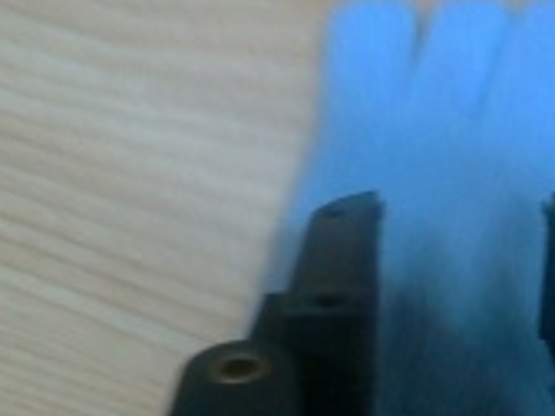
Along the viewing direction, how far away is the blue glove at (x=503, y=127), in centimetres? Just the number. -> 11
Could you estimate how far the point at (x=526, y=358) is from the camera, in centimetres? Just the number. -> 9
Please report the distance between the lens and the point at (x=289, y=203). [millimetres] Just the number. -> 138
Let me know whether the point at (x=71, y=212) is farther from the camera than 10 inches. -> No.
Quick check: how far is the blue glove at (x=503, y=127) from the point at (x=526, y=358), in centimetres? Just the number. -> 4
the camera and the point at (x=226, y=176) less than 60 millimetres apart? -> No.
